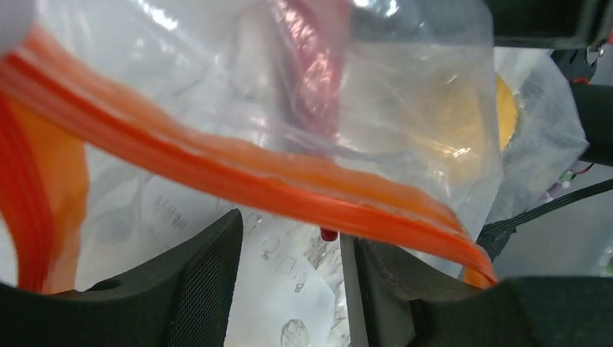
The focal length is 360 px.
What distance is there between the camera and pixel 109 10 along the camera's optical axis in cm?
11.3

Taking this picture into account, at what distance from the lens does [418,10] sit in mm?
136

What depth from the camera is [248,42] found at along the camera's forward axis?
0.144m

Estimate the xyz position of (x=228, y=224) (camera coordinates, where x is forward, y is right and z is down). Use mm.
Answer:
(122, -26, 17)

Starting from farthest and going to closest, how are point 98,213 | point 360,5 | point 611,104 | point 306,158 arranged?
point 611,104 > point 306,158 > point 360,5 > point 98,213

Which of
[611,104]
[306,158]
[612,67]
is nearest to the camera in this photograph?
[306,158]

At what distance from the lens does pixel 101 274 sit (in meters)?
0.132

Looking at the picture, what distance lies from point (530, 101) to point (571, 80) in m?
0.093

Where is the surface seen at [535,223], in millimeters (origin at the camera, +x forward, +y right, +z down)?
(390, 250, 54)

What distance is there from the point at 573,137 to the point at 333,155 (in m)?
0.220

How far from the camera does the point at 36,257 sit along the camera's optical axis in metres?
0.118

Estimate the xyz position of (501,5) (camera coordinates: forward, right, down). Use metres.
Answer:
(0.122, 0.067, -0.058)

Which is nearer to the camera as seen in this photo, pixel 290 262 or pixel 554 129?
pixel 290 262

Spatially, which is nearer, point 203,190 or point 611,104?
point 203,190

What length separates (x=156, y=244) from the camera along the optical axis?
0.141 m

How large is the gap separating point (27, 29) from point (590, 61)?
44.1 centimetres

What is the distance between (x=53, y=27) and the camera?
10.6 centimetres

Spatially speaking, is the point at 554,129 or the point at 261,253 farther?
the point at 554,129

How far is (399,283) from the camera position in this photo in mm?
74

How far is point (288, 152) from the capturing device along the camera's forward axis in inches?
6.50

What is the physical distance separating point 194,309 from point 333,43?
126 millimetres

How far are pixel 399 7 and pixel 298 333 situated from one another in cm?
17.5

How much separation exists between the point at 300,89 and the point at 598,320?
0.465ft
